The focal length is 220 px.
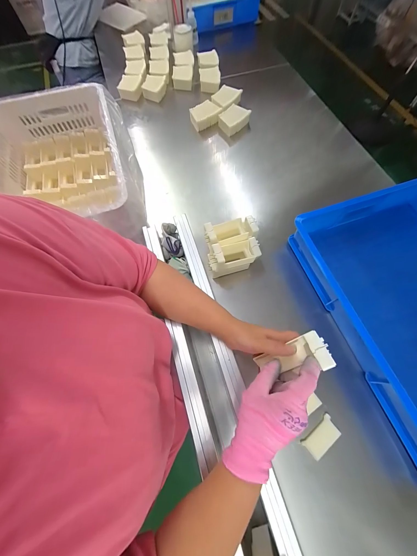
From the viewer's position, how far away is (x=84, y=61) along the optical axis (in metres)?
1.251

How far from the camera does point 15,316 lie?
16.5cm

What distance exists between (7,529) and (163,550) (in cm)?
19.5

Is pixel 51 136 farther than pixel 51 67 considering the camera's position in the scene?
No

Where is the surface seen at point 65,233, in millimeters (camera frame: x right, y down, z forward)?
(-146, -46, 221)

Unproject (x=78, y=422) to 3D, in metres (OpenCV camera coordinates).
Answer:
(-0.113, 0.125, 0.188)

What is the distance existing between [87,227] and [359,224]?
26.74 inches

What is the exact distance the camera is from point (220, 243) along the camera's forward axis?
515mm

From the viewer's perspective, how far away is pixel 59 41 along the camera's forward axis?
1183mm

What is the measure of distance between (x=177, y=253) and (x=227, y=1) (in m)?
1.640

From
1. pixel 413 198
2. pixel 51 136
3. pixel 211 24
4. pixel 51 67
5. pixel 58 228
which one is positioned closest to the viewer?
pixel 58 228

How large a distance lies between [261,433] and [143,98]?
1187 millimetres

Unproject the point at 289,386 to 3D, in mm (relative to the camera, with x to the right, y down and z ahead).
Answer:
(95, 129, 257)

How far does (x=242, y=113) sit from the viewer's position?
2.630ft

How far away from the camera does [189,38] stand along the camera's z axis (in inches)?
42.68

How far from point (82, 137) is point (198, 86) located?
538 mm

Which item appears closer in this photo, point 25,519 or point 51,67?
point 25,519

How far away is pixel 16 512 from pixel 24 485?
13 mm

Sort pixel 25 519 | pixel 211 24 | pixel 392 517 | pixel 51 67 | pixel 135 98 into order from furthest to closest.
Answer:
pixel 51 67
pixel 211 24
pixel 135 98
pixel 392 517
pixel 25 519

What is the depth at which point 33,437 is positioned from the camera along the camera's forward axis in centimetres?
16.3

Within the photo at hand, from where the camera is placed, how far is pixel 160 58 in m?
1.056

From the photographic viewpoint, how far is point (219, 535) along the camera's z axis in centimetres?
23.5

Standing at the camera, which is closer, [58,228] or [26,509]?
[26,509]
